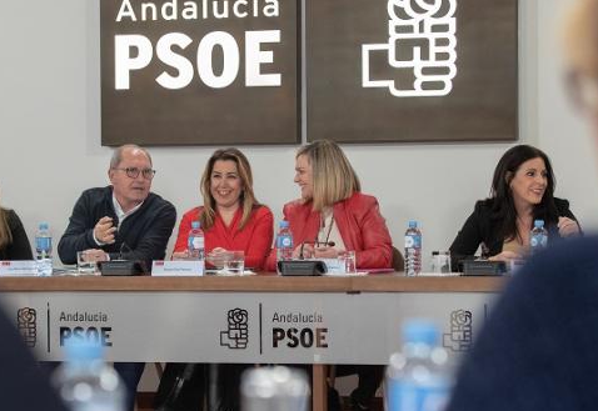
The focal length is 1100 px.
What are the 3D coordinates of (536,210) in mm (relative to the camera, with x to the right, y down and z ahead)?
(1095, 24, 5120)

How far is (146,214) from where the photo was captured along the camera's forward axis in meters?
5.35

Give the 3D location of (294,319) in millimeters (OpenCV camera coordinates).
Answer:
(-17, 433, 4178)

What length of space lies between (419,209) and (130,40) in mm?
1872

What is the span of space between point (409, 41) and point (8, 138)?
2.36 m

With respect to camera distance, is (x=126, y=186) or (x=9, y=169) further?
(x=9, y=169)

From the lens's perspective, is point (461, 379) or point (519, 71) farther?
point (519, 71)

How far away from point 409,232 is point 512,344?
417 centimetres

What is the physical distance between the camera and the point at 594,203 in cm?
593

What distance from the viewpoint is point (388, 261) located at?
506cm

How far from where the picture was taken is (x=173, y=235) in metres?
6.14

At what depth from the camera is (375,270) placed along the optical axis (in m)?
4.83

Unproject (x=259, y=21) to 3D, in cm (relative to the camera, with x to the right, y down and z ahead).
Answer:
(-22, -101, 608)

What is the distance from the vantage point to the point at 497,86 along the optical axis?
5925 mm

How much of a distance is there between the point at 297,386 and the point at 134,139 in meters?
5.17

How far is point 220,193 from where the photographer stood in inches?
208

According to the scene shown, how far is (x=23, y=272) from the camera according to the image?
449 cm

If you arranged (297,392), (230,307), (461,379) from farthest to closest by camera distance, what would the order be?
(230,307)
(297,392)
(461,379)

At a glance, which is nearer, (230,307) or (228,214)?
(230,307)

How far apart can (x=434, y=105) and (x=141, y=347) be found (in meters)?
2.44

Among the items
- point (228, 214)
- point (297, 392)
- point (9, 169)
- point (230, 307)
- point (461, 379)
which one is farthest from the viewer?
point (9, 169)

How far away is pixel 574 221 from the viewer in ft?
16.3

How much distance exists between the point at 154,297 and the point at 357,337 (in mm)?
808
